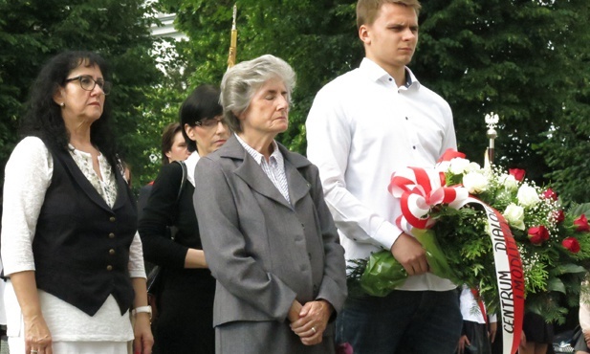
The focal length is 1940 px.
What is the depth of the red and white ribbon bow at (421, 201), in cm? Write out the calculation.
Endpoints: (391, 194), (468, 194)
Actual size ≈ 32.9 cm
Size in pixels = 468 − 391 = 77 px
Distance from the camera = focal length × actual size / size in pixels = 1940 × 32.9 / 77 = 828.9 cm
